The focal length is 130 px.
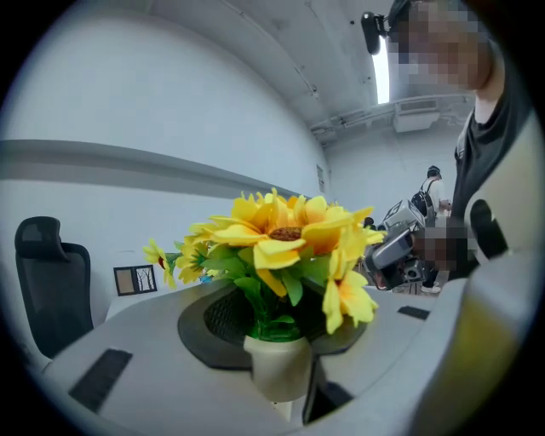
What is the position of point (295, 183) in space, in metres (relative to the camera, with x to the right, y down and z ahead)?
(0.282, -0.388, 1.466)

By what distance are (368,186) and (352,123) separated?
133.6 cm

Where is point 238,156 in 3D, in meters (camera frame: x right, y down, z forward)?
(-0.235, -0.429, 0.849)

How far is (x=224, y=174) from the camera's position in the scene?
84.2 cm

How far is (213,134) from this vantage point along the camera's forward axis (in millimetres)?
703

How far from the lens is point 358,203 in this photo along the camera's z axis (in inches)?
95.92

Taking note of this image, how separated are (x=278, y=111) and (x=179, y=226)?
1708mm

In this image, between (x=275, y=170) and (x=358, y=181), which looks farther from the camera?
(x=358, y=181)

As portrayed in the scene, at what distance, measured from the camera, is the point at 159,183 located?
1.901 ft

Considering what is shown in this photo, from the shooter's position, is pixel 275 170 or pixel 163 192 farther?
pixel 275 170

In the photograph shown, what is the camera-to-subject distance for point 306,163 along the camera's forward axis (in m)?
1.85

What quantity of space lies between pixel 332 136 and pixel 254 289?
328.2cm

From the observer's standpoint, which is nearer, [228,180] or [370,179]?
[228,180]

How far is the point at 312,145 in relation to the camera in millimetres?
2168

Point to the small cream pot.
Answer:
(275,368)

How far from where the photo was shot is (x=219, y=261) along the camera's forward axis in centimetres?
9.6

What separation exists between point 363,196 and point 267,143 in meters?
2.34

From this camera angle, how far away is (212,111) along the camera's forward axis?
0.69m
